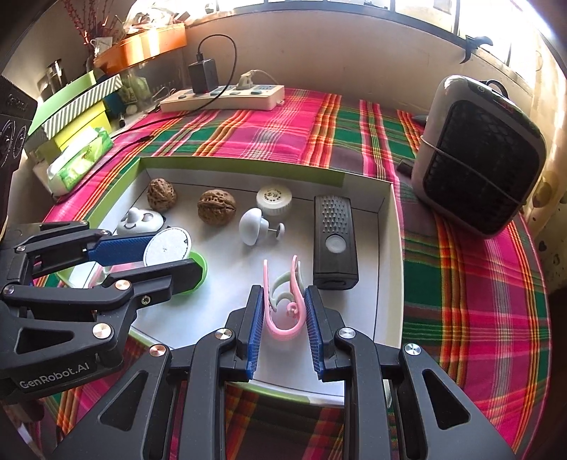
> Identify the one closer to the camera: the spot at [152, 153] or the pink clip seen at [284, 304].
pink clip seen at [284, 304]
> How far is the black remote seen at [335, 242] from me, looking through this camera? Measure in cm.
13.0
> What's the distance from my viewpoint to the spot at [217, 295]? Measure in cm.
13.6
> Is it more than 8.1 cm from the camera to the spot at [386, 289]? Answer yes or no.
Yes.
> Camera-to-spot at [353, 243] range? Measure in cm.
13.0
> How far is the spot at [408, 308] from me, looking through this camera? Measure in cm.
12.6
